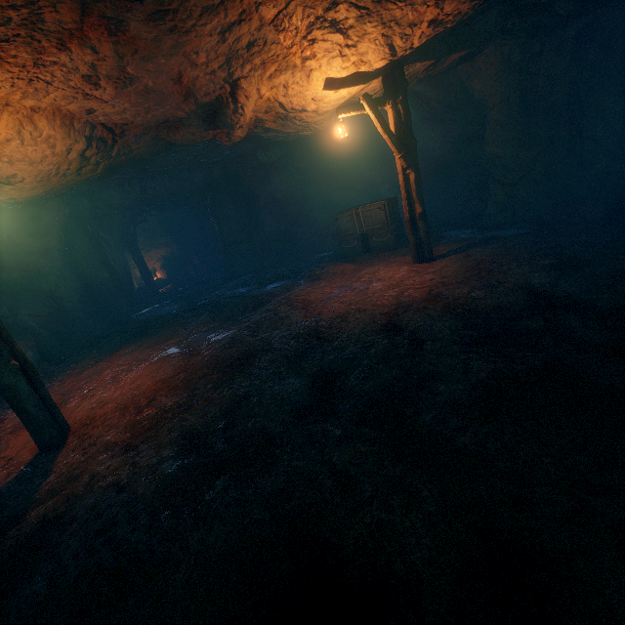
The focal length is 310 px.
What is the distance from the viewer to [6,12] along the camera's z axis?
11.5 ft

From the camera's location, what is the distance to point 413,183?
794cm

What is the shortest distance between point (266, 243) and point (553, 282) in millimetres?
12386

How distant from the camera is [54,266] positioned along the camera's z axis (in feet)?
37.4

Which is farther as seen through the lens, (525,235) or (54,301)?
(54,301)

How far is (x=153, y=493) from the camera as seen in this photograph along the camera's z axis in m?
3.20

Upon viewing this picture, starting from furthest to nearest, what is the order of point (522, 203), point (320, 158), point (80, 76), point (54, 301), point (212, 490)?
point (320, 158), point (54, 301), point (522, 203), point (80, 76), point (212, 490)

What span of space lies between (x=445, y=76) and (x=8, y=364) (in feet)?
43.5

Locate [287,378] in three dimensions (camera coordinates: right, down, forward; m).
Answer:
(-0.38, 1.00, 4.72)

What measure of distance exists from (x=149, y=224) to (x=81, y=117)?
1681cm

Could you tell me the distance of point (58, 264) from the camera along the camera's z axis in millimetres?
11594

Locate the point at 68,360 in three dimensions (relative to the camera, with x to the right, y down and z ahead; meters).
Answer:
(-7.16, 1.42, 9.19)

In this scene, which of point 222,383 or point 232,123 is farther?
point 232,123

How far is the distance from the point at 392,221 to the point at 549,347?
28.9 feet

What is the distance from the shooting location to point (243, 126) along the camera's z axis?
7949 mm

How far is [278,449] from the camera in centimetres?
337

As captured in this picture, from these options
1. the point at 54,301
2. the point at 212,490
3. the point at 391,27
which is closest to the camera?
the point at 212,490

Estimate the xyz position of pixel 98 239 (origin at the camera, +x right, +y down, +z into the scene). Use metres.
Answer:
(-9.44, -3.20, 13.76)

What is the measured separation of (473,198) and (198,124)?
10287 mm

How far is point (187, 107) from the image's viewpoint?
23.2 feet

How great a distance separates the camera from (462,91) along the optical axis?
33.8 ft

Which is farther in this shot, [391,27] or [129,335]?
[129,335]

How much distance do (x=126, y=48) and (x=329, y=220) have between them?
10993mm
